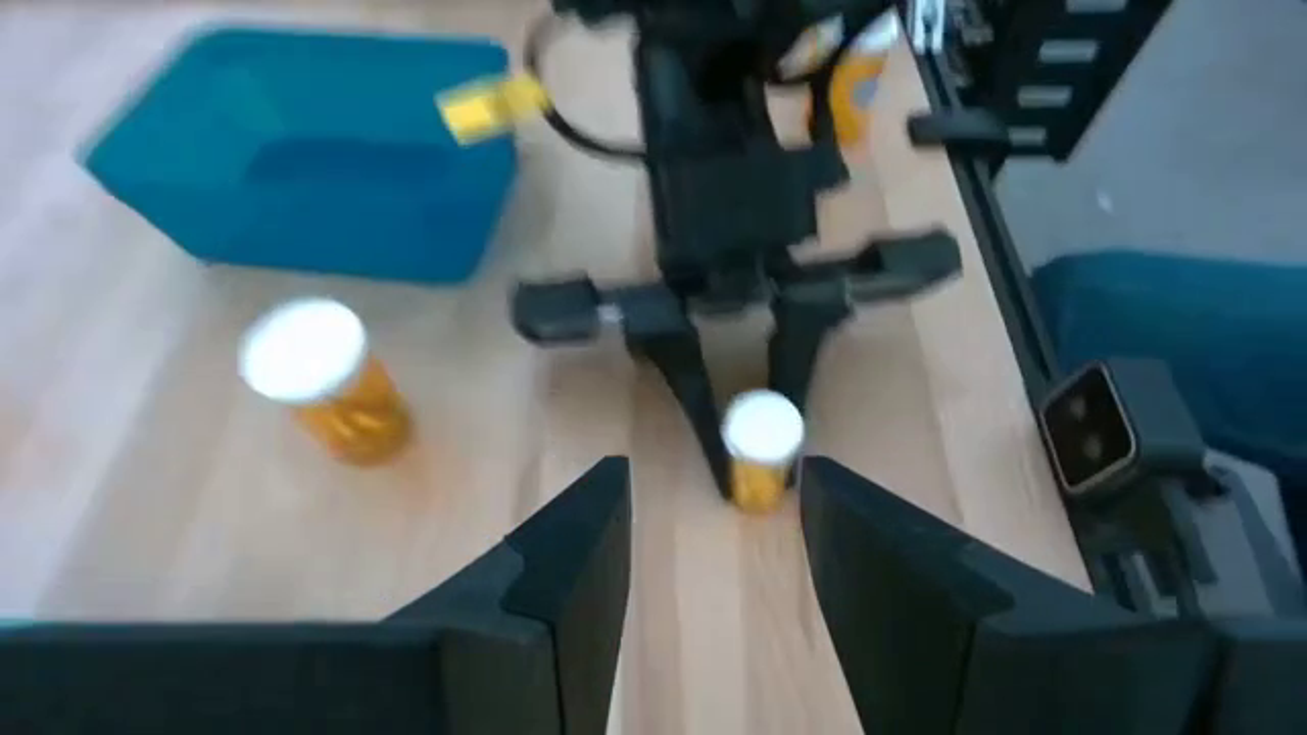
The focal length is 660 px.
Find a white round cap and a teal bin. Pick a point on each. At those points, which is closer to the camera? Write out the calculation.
White round cap: pixel (307, 339), depth ≈ 24.9 cm
Teal bin: pixel (282, 154), depth ≈ 40.5 cm
Compare the depths: 24.9 < 40.5
Closer to the camera: white round cap
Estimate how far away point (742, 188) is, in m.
0.23
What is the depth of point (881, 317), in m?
0.33
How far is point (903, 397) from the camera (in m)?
0.31
